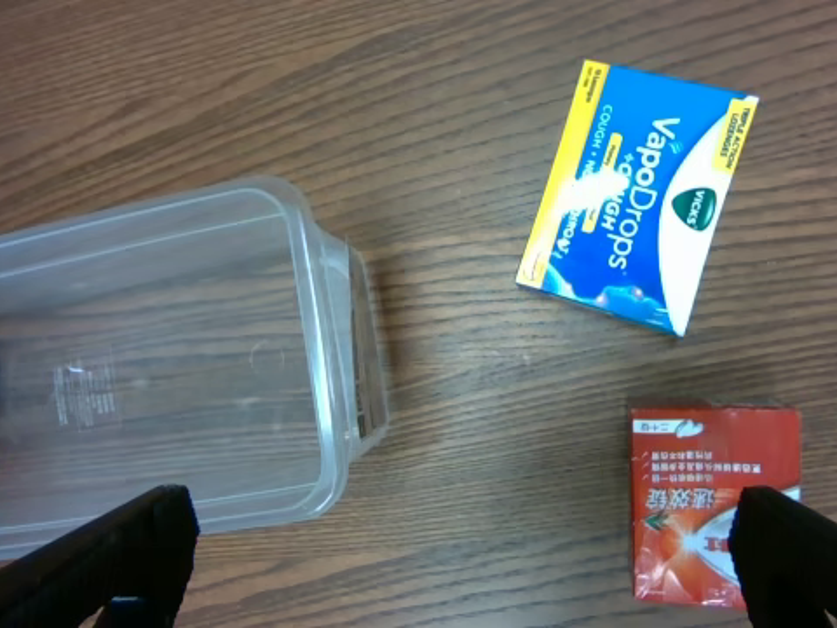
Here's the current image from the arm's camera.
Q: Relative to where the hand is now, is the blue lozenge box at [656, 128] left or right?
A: right
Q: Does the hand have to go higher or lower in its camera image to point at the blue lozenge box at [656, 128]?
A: up
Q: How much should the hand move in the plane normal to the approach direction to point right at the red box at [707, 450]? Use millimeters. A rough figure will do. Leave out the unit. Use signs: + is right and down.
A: [110, 88]
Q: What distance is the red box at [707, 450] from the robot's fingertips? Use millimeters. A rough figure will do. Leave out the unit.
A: 192
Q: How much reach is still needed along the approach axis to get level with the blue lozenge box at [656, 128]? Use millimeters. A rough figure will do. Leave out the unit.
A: 200
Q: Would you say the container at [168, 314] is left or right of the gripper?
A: left
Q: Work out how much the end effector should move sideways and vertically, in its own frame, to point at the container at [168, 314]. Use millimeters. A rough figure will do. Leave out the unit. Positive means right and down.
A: [-173, 70]
